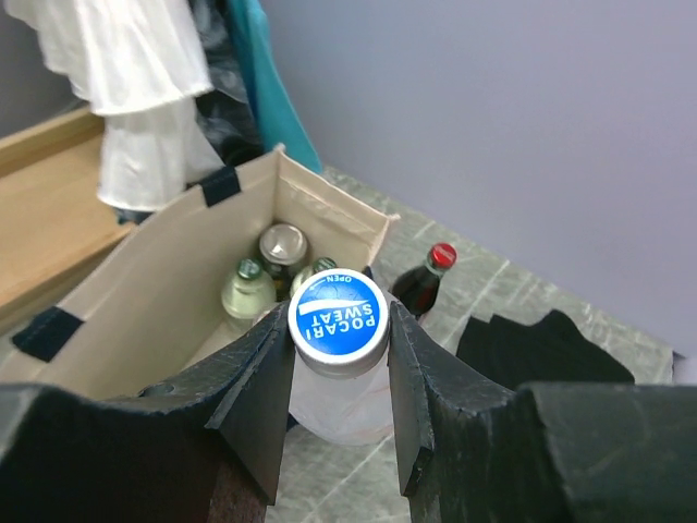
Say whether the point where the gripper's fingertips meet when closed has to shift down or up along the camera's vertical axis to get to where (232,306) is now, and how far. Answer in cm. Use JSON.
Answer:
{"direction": "down", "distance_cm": 3.6}

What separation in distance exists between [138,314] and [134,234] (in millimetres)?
85

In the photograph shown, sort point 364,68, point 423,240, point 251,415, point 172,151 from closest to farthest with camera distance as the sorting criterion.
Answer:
1. point 251,415
2. point 172,151
3. point 364,68
4. point 423,240

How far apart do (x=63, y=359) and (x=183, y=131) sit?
20.8cm

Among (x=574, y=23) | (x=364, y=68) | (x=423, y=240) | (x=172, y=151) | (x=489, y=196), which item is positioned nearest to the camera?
(x=172, y=151)

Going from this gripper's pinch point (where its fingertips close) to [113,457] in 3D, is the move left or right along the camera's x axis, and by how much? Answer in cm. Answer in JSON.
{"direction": "left", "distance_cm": 2.1}

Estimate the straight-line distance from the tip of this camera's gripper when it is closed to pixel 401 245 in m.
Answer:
0.586

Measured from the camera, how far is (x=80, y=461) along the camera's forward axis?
0.041 m

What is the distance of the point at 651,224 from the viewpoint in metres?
0.598

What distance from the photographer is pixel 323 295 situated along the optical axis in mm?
123

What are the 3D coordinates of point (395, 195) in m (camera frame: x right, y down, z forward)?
(0.070, -0.114, 0.769)

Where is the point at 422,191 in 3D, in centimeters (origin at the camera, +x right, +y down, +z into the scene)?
(11.2, -11.7, 73.7)

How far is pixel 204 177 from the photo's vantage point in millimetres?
411

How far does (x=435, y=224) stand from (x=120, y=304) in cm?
53.4

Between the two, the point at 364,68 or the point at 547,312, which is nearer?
the point at 364,68

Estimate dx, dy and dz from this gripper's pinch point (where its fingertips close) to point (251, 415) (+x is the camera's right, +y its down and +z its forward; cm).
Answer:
(-1.6, 1.3, -6.2)

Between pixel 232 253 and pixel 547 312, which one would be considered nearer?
pixel 232 253

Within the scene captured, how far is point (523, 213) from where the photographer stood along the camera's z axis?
2.223 feet

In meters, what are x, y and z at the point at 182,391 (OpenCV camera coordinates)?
(-0.030, 0.023, 0.073)

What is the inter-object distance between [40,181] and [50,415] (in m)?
0.762

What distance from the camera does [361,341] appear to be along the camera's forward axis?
0.391ft

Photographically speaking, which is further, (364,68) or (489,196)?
(489,196)

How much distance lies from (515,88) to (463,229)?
0.271 m

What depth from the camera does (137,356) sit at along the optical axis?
43.8 cm

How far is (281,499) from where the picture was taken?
1.672 feet

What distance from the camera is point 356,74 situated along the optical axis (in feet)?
2.066

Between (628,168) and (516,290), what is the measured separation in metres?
0.262
